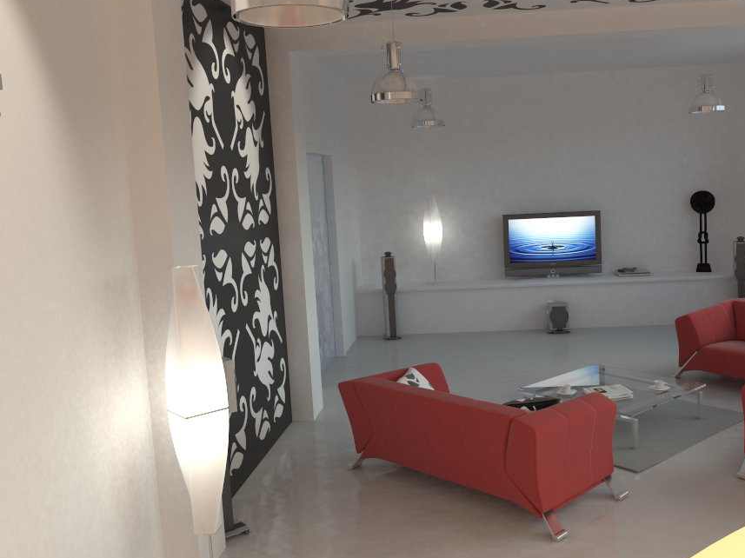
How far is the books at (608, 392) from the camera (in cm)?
638.7
